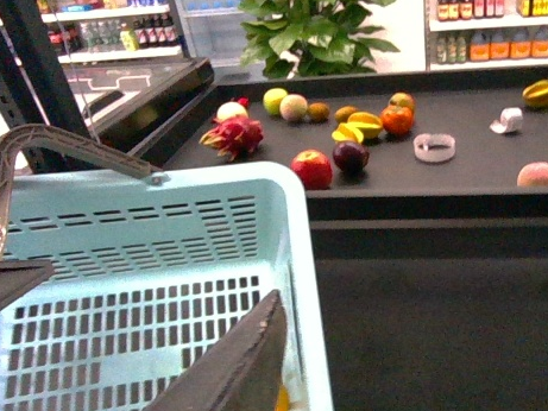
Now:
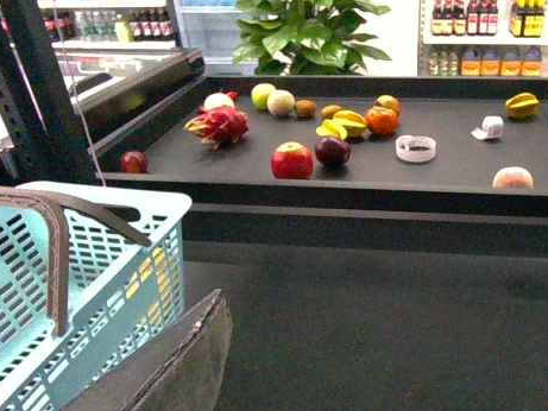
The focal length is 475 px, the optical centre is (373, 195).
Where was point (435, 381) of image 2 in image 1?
[476, 399]
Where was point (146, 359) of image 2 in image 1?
on the gripper
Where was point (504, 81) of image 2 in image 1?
[519, 69]
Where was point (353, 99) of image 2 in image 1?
[366, 98]
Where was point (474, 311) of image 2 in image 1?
[510, 321]
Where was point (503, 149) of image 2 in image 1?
[524, 142]
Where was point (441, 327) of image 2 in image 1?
[477, 339]
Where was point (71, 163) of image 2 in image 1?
hidden
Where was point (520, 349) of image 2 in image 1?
out of view
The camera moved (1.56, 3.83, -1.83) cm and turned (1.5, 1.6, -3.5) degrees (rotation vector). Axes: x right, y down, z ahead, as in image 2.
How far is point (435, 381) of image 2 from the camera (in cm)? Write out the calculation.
In image 1: (476, 399)
Lens distortion: small
Without the rotation = (476, 399) rotated by (-1.5, -1.6, 3.5) degrees = (450, 418)
Shift in y = 418 - 381 = 37 px
Pixels from centre = 418 - 195 = 223 px
Depth = (focal length × move down - pixels from centre × move ahead) / shift = (475 × 3.83 - 223 × (-1.83)) / 37 = (1819.25 - (-408.09)) / 37 = 2227.34 / 37 = 60.2 cm
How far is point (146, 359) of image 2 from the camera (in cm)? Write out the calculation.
In image 1: it moves with the camera, so can't triangulate
Depth by eye ≈ 7.6 cm
